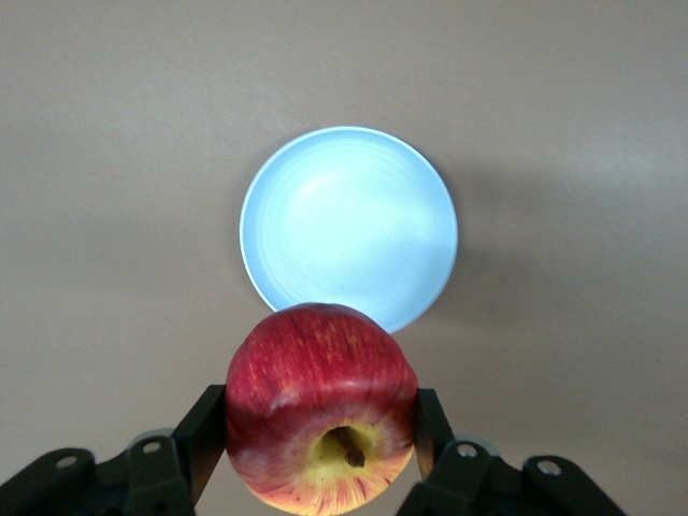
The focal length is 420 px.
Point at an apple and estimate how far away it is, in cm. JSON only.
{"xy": [320, 392], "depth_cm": 12.5}
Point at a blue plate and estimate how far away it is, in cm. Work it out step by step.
Pixel: (347, 223)
Edge pixels: (242, 204), (457, 245)
Apparent size = √((457 - 242)² + (245 - 204)²) = 219 px
Real size ≈ 19.9 cm
Depth = focal length · real size / apparent size = 420 · 19.9 / 219 = 38.2 cm
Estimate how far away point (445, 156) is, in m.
0.38
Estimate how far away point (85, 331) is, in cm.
44.7
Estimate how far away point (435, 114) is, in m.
0.38
